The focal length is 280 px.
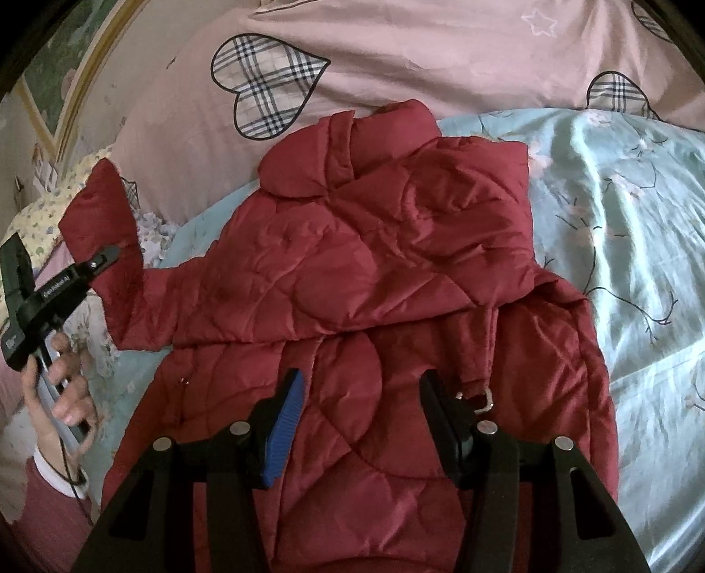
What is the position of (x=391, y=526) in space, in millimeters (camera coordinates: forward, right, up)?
(110, 21, -133)

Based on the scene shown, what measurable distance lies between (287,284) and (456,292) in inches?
5.99

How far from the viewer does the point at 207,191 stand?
0.521 m

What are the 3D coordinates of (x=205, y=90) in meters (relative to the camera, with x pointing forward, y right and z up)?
(0.342, -0.256, 0.345)

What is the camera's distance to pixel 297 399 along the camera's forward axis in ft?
0.329

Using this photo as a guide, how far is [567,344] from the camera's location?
0.127m

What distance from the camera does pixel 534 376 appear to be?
12.6 cm

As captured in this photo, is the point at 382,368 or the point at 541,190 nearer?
the point at 382,368

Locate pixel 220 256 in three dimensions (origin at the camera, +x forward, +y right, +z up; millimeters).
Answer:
(335, -174, 41)

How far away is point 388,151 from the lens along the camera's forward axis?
0.307 meters

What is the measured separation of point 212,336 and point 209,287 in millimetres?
67

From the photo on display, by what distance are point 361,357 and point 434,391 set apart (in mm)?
115

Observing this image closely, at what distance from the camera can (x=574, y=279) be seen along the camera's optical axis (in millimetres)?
174

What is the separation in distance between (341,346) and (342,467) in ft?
0.316

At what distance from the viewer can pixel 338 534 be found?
0.117 metres

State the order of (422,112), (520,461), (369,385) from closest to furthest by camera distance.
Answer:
(520,461), (369,385), (422,112)

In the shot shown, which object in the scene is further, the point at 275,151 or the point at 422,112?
the point at 275,151

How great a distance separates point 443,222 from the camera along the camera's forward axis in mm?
221

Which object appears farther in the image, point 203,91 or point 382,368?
point 203,91

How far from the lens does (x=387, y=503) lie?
12.3 centimetres

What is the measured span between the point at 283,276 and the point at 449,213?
16.4cm

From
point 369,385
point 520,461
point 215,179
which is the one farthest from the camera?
point 215,179

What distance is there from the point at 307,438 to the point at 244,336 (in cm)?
12.1
